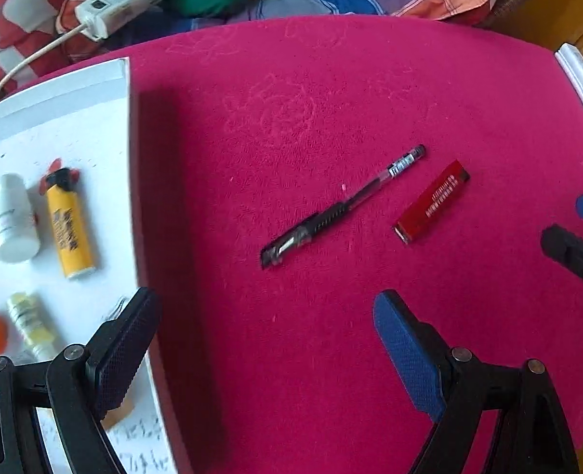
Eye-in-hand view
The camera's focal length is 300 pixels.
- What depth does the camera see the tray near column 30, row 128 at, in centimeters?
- 16.9 cm
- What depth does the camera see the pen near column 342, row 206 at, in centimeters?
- 18.4 cm
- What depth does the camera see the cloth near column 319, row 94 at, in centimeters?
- 20.5 cm
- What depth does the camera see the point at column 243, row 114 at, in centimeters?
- 19.5 cm
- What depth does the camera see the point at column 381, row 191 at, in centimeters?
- 19.6 cm
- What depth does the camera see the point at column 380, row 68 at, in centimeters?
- 21.6 cm
